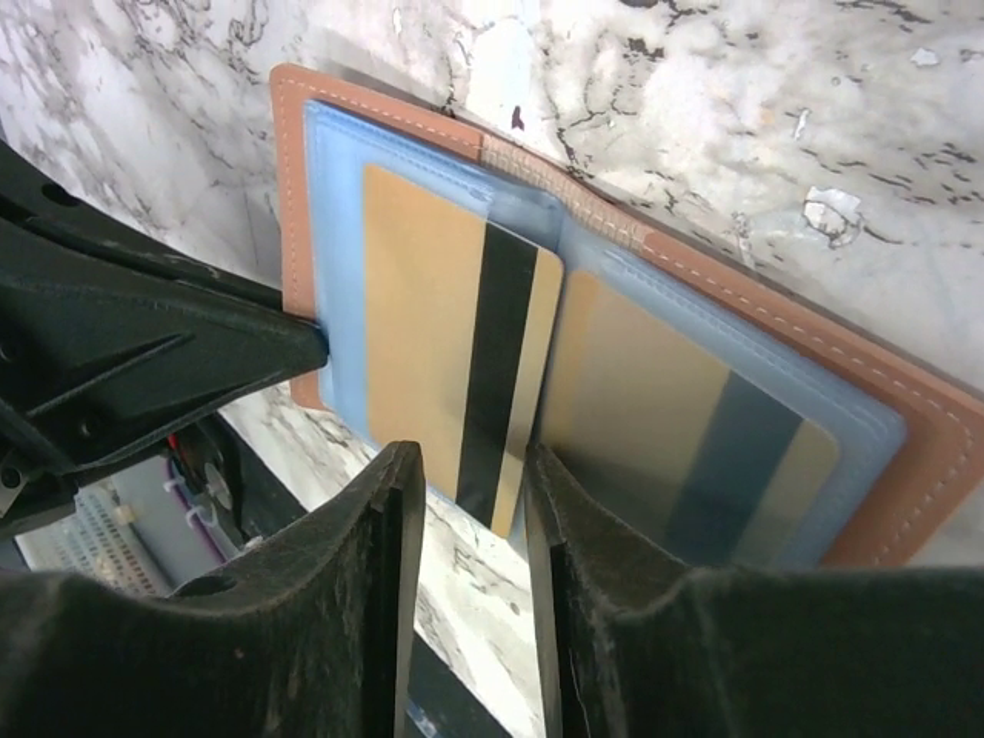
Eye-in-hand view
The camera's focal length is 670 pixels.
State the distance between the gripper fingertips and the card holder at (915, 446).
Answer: ~8.6 centimeters
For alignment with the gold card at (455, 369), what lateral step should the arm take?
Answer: left 0.4 centimeters
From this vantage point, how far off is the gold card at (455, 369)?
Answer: ~15.8 centimeters
